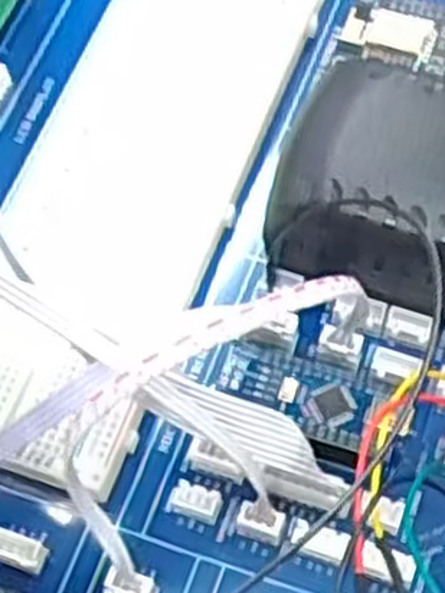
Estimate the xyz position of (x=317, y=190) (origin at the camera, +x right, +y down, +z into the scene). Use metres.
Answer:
(0.022, -0.024, 0.248)

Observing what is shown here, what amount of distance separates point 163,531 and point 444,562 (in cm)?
6.6

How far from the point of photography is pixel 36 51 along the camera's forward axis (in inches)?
12.33

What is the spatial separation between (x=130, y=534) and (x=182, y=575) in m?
0.016

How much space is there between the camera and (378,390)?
247 mm

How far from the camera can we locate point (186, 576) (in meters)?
0.241

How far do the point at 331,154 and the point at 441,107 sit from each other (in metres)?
0.029

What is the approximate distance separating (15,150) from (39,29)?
4.2 centimetres

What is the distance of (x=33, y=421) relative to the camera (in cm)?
21.3

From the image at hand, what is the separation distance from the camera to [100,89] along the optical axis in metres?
0.302

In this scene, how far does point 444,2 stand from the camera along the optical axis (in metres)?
0.309

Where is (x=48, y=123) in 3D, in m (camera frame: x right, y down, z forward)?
(-0.047, -0.046, 0.297)

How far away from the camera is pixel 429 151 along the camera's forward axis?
9.79 inches

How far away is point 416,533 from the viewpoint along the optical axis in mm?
242

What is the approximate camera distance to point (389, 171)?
9.72 inches

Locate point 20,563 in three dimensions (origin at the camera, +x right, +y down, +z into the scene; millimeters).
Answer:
(-46, 61, 240)
